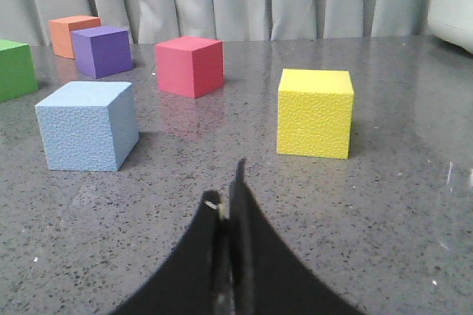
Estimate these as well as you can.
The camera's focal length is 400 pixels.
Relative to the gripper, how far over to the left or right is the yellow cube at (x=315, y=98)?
My estimate is 0.072 meters right.
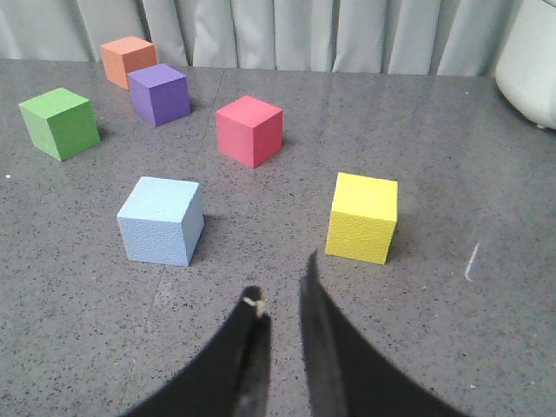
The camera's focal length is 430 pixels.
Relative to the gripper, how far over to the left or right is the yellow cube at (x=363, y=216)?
My estimate is 0.076 meters right.
